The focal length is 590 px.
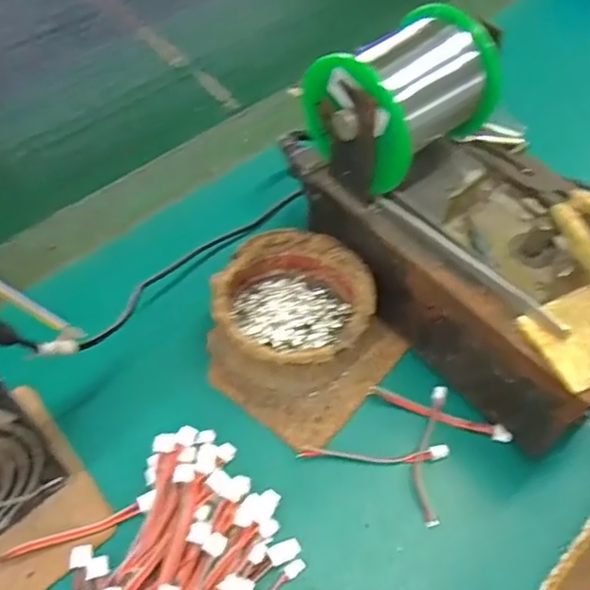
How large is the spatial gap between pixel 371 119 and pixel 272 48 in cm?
30.5

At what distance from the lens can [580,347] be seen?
26.1 cm

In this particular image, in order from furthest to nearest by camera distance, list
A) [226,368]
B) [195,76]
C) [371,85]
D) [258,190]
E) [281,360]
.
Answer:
[195,76] → [258,190] → [226,368] → [281,360] → [371,85]

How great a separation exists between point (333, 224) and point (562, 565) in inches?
8.09

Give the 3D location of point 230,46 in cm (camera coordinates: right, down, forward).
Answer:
(-5.8, -22.1, 52.3)

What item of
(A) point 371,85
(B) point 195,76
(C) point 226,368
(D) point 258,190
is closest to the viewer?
(A) point 371,85

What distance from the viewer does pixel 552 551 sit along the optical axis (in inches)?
11.13

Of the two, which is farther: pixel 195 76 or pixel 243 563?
pixel 195 76

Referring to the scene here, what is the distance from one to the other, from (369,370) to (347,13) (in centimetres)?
38.7

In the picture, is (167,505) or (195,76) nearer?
(167,505)

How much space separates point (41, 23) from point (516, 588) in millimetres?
543

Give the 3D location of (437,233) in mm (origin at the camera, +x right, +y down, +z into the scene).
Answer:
(71, -31, 293)

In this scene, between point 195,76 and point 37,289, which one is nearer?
point 37,289

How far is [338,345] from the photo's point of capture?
0.298 meters

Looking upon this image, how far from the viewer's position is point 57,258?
360mm

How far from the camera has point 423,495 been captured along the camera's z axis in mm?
291

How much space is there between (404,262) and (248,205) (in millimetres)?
140

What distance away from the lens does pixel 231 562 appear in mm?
260

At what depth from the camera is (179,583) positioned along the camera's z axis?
25.0 centimetres

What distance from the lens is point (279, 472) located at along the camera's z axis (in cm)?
29.2

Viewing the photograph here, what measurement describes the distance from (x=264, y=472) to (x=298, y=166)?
0.579ft

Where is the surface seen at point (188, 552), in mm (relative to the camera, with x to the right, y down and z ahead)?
(-47, 112, 256)

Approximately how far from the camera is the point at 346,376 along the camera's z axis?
1.069 ft
